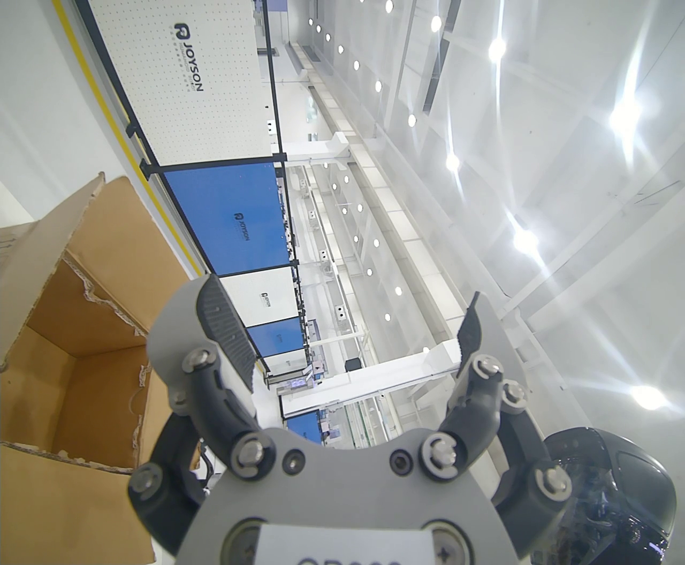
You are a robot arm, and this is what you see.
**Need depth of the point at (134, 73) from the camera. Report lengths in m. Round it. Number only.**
1.6

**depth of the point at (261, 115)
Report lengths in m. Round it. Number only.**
2.0

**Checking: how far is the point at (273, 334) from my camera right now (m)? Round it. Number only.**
4.6

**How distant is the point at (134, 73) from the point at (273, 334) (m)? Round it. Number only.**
3.9

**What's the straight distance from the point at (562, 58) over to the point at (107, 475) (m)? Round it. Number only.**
5.7

